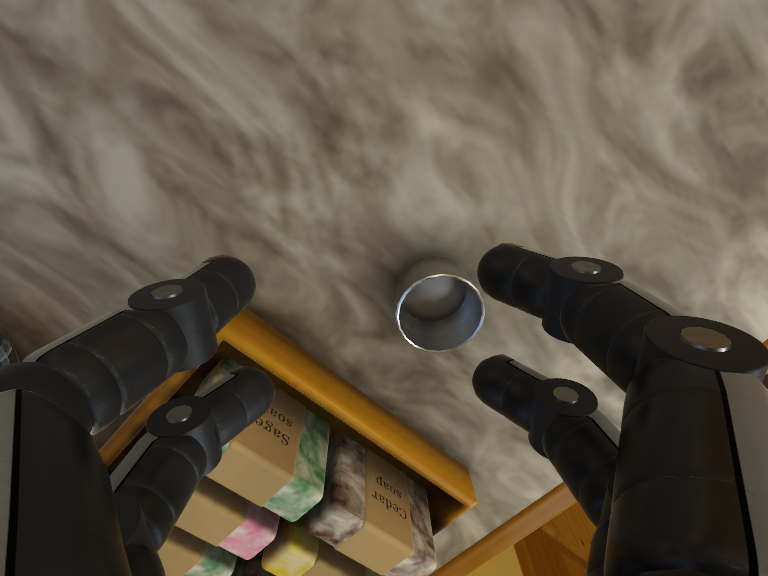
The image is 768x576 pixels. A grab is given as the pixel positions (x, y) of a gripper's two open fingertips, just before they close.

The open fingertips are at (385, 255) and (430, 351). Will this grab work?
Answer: Yes

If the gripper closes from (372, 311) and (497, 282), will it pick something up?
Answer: Yes

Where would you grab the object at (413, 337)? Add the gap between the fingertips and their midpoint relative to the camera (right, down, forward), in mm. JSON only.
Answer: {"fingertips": [[376, 313], [493, 277]], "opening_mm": 68, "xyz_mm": [28, 4, 253]}

